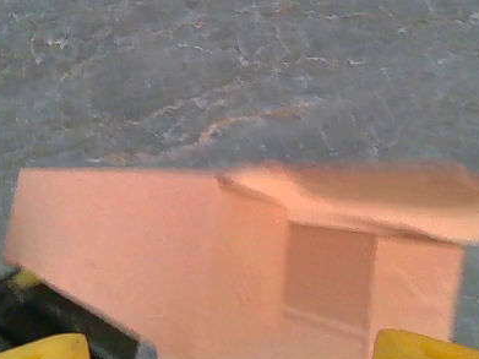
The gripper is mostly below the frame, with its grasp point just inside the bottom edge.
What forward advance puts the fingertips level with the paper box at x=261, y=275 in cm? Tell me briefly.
Roughly 1.2 centimeters ahead of the tips.

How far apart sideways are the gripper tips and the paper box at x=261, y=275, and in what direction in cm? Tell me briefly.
Close to 0.7 centimeters right.

